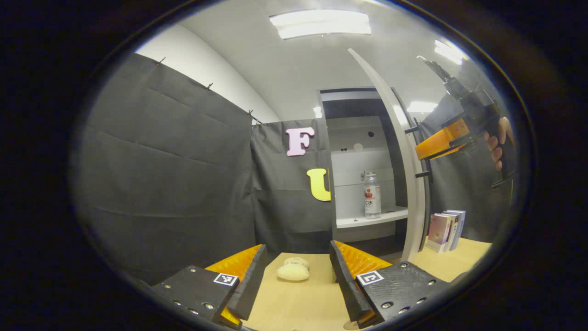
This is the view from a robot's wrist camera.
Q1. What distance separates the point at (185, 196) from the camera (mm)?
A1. About 776 mm from the camera.

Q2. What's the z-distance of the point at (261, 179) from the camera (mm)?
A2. It's about 1554 mm away.

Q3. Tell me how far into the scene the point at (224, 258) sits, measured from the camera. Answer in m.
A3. 0.894 m or so.

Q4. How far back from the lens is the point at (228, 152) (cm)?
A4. About 131.9 cm.

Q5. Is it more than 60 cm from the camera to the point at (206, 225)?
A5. yes

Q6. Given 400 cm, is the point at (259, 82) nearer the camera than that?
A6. yes

